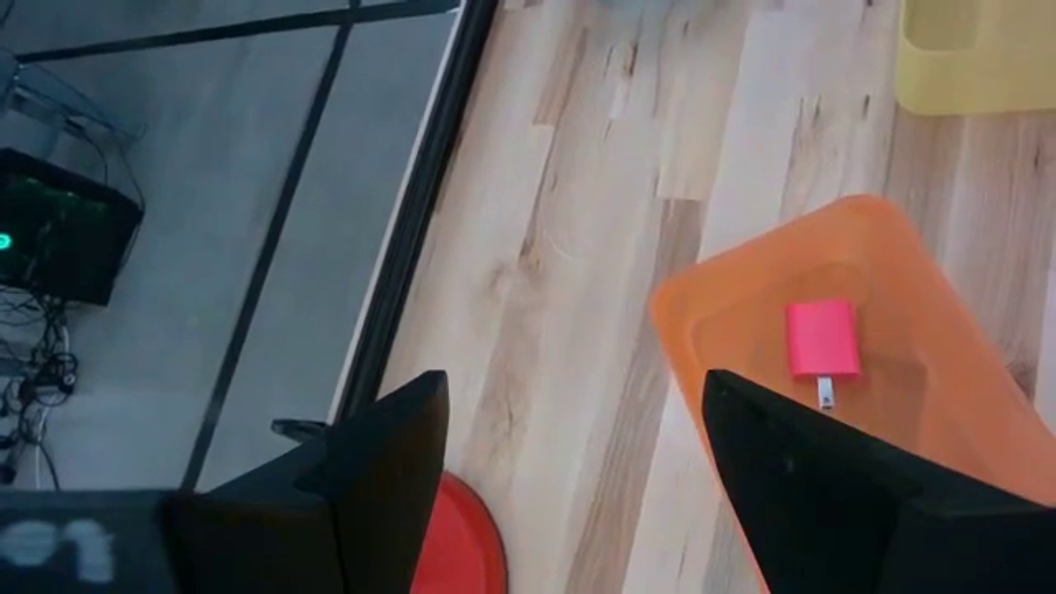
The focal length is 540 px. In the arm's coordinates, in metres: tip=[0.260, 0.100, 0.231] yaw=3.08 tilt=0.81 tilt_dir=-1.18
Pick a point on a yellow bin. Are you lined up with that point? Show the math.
Yellow bin: pixel (1007, 68)
Where the gripper would land, going straight down: (719, 466)
Gap right in the image ≈ 0.164 m
Gap up in the image ≈ 0.179 m
Image right, in the arm's axes = (cos(yaw), sin(yaw)) = (cos(3.08), sin(3.08)) = (-0.998, 0.062)
Image up, in the arm's axes = (-sin(yaw), cos(yaw)) = (-0.062, -0.998)
Move = gap right * image right + gap up * image up = 0.164 * (-0.998, 0.062) + 0.179 * (-0.062, -0.998) = (-0.175, -0.168) m
New position = tip + move = (0.260, 0.100) + (-0.175, -0.168) = (0.085, -0.068) m
Length of the move = sqrt((-0.175)^2 + (-0.168)^2) = 0.243 m
Lined up (within 0.02 m)? 0.243 >= 0.02, so no
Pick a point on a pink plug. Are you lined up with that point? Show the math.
Pink plug: pixel (819, 322)
Where the gripper would land, going straight down: (719, 466)
Gap right in the image ≈ 0.063 m
Gap up in the image ≈ 0.068 m
Image right, in the arm's axes = (cos(yaw), sin(yaw)) = (cos(3.08), sin(3.08)) = (-0.998, 0.062)
Image up, in the arm's axes = (-sin(yaw), cos(yaw)) = (-0.062, -0.998)
Move = gap right * image right + gap up * image up = 0.063 * (-0.998, 0.062) + 0.068 * (-0.062, -0.998) = (-0.067, -0.064) m
New position = tip + move = (0.260, 0.100) + (-0.067, -0.064) = (0.193, 0.036) m
Length of the move = sqrt((-0.067)^2 + (-0.064)^2) = 0.093 m
Lined up (within 0.02 m)? 0.093 >= 0.02, so no
